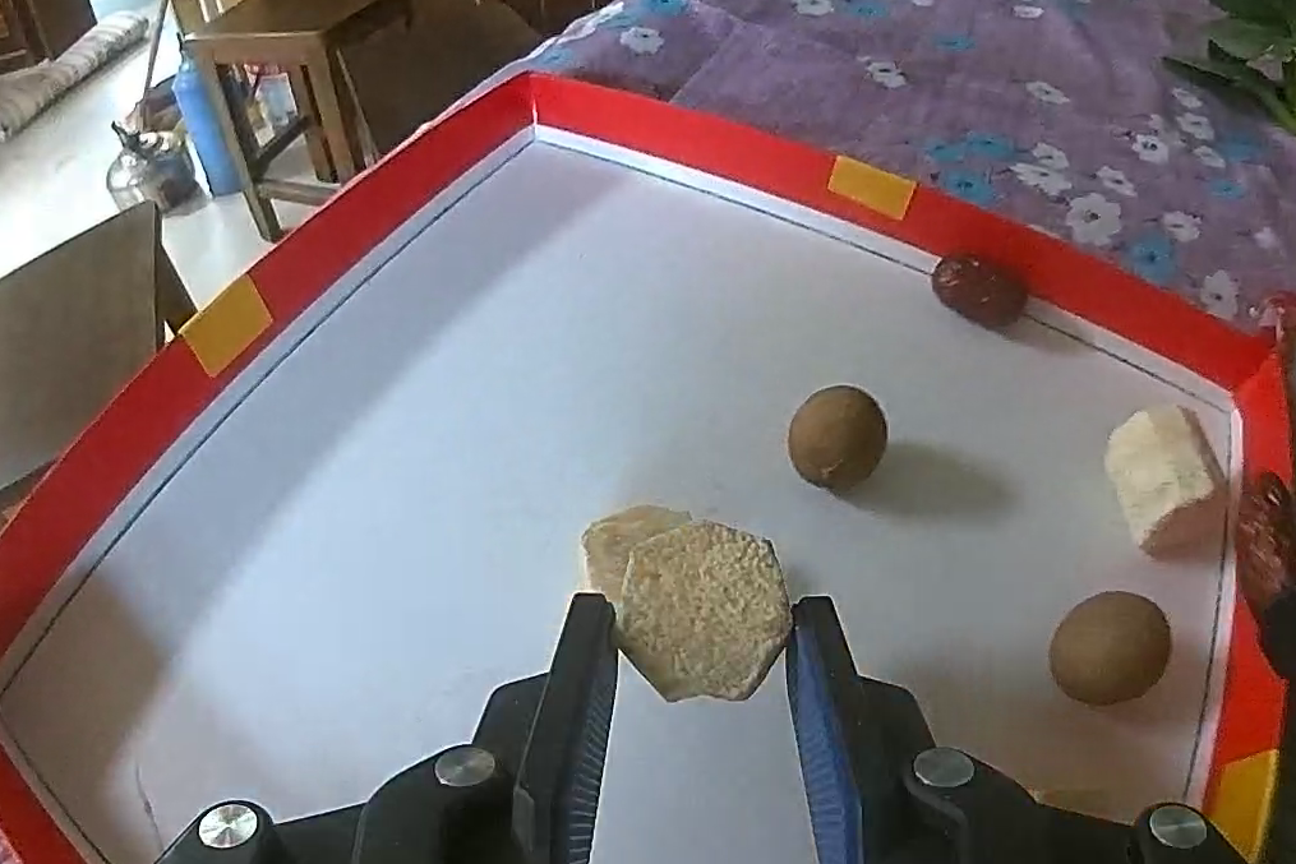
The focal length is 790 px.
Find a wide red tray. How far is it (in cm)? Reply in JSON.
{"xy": [402, 165], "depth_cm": 21.7}
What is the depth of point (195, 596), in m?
0.153
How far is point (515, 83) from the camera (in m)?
0.244
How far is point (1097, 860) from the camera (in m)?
0.066
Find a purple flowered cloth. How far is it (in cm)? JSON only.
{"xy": [977, 50], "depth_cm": 34.1}
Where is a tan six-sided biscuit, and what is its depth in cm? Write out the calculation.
Pixel: (705, 618)
Opposite edges: (617, 610), (789, 610)
Size in the image = 789 − 617 = 172 px
Physical size ≈ 2.5 cm
Distance from the camera = focal length × physical size ÷ size in the image = 790 × 2.5 ÷ 172 = 11.5 cm
